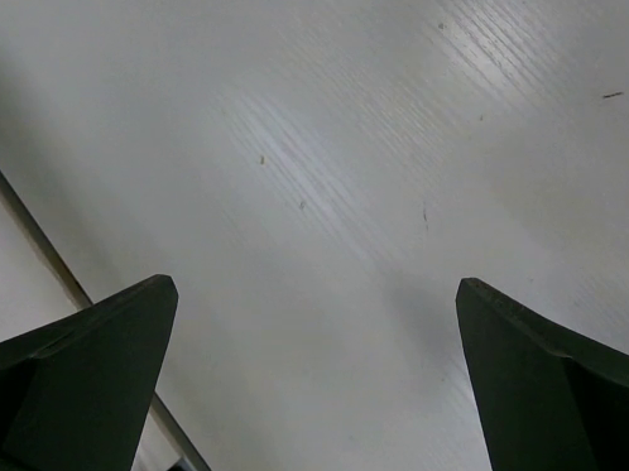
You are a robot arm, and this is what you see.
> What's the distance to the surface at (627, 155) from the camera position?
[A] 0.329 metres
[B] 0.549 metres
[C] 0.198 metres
C
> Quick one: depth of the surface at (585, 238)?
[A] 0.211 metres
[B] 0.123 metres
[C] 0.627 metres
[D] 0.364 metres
A
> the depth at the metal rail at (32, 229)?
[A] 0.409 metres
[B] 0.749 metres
A
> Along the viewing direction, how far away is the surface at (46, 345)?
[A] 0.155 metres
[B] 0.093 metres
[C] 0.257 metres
B
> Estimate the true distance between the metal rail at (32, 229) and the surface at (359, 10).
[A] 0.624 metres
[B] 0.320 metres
B
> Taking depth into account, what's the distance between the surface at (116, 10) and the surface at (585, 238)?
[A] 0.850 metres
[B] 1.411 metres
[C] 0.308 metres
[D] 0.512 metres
C
